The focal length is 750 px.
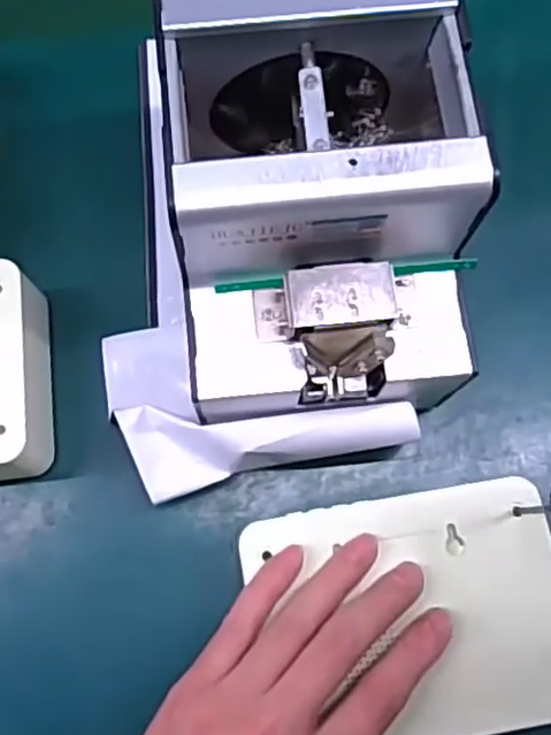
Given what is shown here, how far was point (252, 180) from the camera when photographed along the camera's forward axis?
0.279m

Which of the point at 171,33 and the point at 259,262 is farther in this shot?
the point at 259,262

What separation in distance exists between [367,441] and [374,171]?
0.436 feet

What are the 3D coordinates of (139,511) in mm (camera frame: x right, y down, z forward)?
(-72, 75, 393)

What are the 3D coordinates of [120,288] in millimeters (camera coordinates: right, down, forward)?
(-90, -46, 422)

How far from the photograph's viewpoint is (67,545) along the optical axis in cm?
38.8

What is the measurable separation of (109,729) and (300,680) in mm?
132

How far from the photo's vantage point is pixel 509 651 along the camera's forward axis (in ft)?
1.094

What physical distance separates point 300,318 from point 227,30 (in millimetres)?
123

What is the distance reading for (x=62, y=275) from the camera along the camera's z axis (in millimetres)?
418

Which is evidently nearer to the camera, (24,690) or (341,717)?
(341,717)

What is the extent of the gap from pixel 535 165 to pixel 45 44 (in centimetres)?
31.7

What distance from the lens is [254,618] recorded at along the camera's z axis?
31.7cm

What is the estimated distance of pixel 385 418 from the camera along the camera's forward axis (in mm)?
355

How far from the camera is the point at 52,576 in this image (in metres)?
0.386

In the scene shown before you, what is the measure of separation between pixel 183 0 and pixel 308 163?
9.1cm

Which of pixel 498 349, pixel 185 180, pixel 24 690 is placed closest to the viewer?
pixel 185 180

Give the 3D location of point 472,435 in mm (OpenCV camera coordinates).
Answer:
(105, 36, 407)

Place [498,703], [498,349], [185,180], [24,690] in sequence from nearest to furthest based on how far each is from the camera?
[185,180], [498,703], [24,690], [498,349]

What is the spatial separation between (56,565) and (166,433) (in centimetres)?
9.5

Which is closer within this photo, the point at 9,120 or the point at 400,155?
the point at 400,155

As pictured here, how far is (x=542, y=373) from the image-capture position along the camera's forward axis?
0.411m

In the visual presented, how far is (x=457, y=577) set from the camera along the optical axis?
0.339 meters
